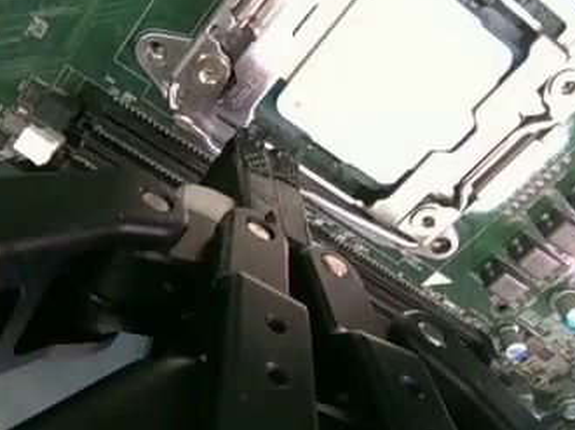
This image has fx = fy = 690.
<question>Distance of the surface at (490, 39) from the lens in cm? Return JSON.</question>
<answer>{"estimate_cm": 15.9}</answer>
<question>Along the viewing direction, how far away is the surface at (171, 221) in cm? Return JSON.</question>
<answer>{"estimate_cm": 10.7}</answer>
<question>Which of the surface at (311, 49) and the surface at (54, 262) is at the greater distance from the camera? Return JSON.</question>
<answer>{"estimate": "surface at (311, 49)"}</answer>
